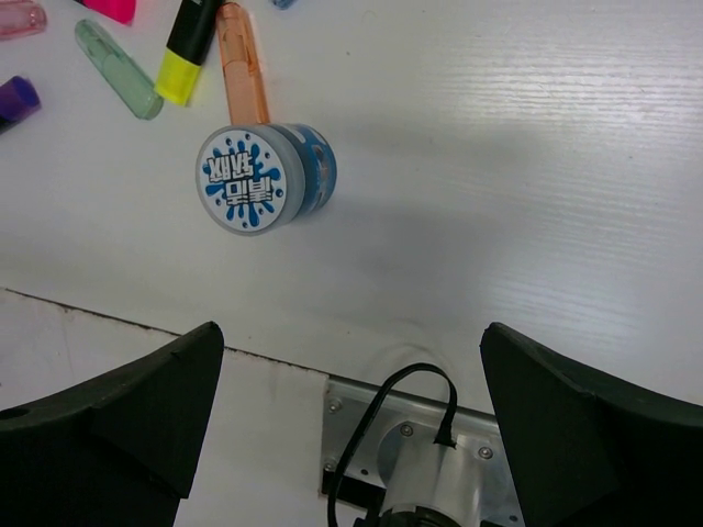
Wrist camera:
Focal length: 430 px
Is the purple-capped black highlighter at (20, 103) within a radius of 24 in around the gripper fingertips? yep
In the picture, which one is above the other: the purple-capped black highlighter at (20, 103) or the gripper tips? the purple-capped black highlighter at (20, 103)
